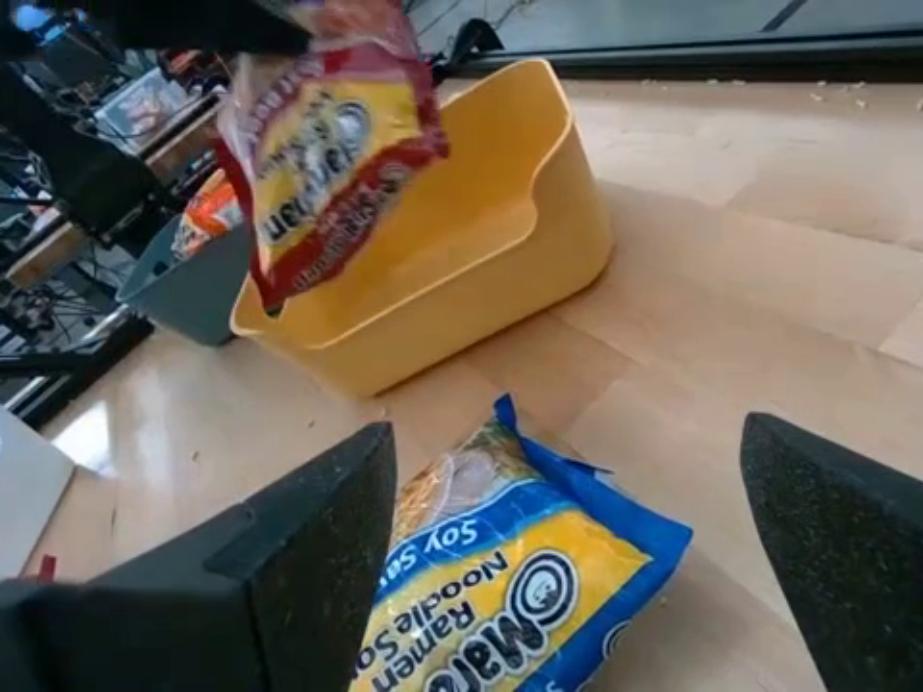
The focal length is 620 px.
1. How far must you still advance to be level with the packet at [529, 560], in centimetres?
5.7 centimetres
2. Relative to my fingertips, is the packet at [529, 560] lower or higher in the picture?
lower
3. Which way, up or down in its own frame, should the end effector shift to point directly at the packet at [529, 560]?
down
